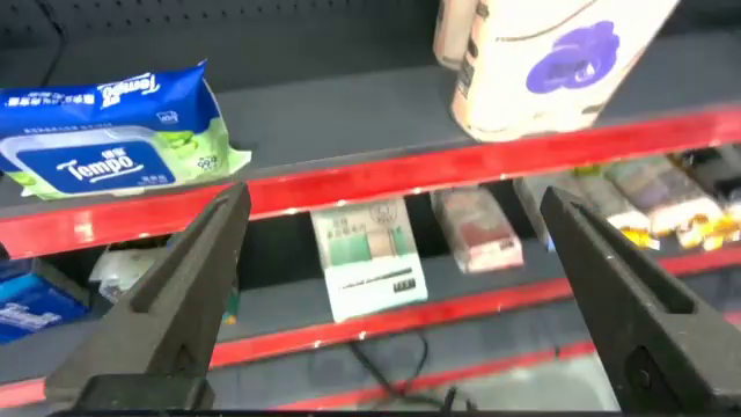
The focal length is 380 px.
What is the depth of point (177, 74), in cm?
27.5
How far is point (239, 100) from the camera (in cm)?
42.4
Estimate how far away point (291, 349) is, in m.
0.679
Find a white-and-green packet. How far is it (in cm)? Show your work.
Pixel: (371, 255)
Endpoints: (322, 267), (415, 246)
Size in pixels = √((415 - 322)² + (267 - 246)²) = 95 px
Actual size ≈ 17.1 cm
Depth = focal length × actual size / size in pixels = 380 × 17.1 / 95 = 68.4 cm
